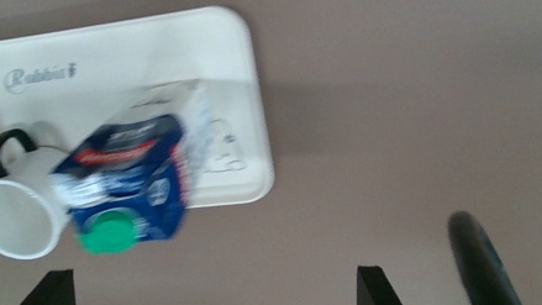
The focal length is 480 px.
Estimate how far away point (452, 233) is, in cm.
13.2
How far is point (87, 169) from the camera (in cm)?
32.1
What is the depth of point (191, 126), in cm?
42.1
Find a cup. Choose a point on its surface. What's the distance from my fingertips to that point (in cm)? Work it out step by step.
Where the fingertips would meet: at (215, 274), depth ≈ 16.4 cm
Cup: at (17, 215), depth ≈ 52.7 cm
Ahead = object depth - fingertip depth = 52.7 - 16.4 = 36.3 cm
Right of the fingertips ≈ -24.4 cm
Down from the fingertips ≈ 6.7 cm
Total distance = sqrt(ahead^2 + right^2 + down^2) = sqrt(36.3^2 + (-24.4)^2 + 6.7^2) = 44.2 cm
